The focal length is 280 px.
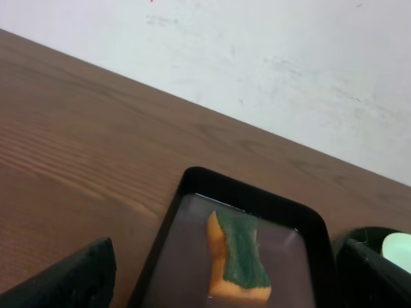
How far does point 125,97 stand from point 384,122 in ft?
1.727

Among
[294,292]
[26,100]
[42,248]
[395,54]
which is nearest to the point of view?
[42,248]

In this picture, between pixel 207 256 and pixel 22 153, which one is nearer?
pixel 207 256

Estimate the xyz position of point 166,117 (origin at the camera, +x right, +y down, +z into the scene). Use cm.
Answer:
(-7.1, -6.7, 52.2)

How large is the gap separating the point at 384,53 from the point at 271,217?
0.388 m

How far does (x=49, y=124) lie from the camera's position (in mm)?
400

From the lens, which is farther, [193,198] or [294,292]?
[193,198]

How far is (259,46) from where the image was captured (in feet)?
1.718

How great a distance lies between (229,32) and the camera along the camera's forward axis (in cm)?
52.1

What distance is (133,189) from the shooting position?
345mm

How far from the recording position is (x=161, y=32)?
1.792 feet

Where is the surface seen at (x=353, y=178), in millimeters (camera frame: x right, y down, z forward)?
(314, 52, 563)

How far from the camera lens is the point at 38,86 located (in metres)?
0.472

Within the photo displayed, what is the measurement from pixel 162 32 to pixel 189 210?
37.2 centimetres

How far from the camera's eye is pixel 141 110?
0.516 metres

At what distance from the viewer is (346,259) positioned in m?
0.087

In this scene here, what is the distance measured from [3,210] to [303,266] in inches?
12.45
